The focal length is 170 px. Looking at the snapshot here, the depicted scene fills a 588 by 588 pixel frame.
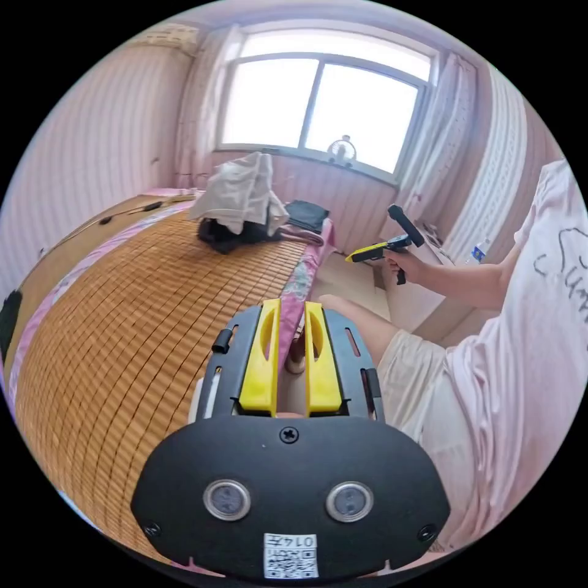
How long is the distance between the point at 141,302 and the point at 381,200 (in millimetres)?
2327

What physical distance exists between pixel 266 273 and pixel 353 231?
71.98 inches

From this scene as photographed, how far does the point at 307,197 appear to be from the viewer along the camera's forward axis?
6.244 feet

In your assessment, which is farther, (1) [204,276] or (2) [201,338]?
(1) [204,276]

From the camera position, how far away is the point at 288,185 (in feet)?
6.056

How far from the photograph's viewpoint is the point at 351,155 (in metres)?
1.497

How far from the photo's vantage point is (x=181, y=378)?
337 mm

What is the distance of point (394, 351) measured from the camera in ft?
1.084

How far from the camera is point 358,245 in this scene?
218.0 cm

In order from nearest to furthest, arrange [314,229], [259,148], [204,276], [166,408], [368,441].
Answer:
[368,441] → [166,408] → [204,276] → [314,229] → [259,148]

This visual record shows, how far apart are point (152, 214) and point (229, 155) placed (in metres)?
1.428

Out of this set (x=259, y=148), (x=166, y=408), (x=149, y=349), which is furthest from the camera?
(x=259, y=148)

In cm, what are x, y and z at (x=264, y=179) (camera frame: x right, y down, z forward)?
(-15.2, -58.0, 70.5)

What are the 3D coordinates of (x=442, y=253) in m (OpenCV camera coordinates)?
(1.196, -0.386, 1.075)

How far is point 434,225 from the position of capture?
1.537 meters

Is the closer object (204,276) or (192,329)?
(192,329)

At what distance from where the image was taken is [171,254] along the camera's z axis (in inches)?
25.72

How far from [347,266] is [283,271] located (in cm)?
164.3

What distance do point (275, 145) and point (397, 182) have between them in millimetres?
1548

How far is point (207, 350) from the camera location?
40.3cm

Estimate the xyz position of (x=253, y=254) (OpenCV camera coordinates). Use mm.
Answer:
(-187, -206, 744)

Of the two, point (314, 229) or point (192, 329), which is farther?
point (314, 229)

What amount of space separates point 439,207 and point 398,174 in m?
0.607
